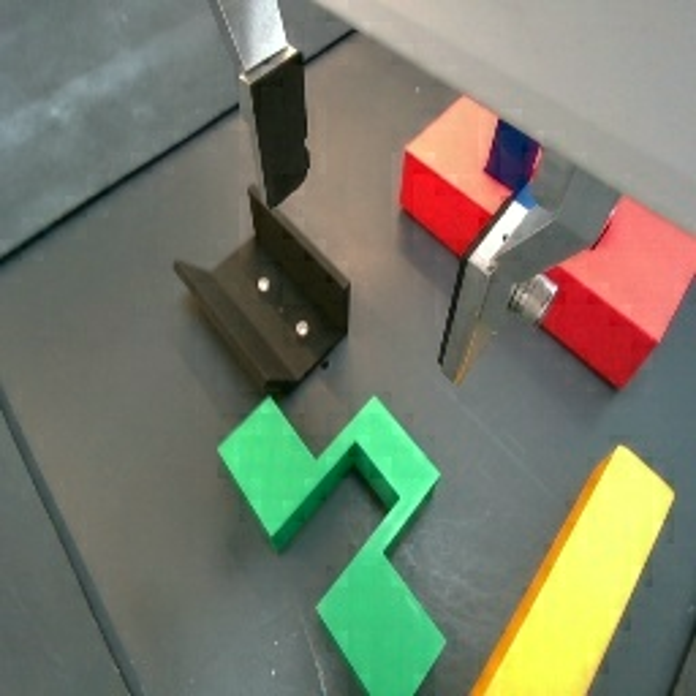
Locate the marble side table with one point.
Not in this picture
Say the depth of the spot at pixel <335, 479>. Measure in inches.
11.7 inches
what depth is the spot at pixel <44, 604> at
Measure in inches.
10.1 inches
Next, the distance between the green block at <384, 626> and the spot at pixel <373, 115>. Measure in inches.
16.3 inches
